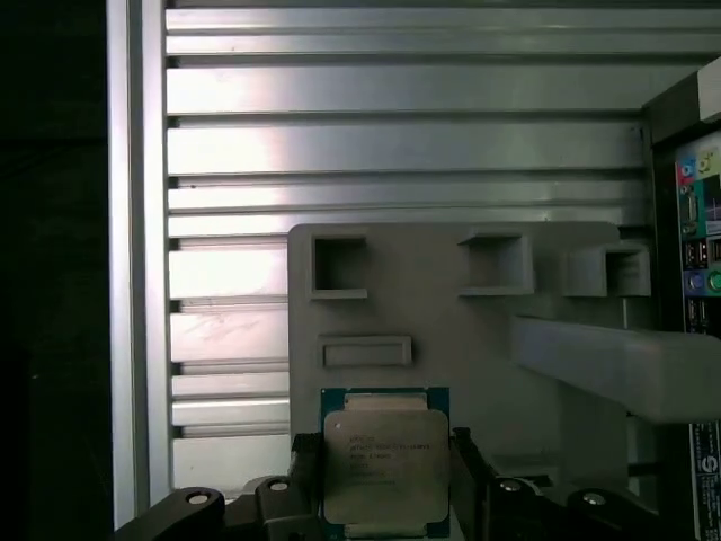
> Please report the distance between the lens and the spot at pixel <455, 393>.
0.284 meters
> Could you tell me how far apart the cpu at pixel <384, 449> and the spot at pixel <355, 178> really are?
0.189 meters
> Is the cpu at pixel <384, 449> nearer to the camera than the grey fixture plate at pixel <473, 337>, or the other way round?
The cpu
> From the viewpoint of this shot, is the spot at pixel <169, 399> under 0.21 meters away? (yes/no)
No
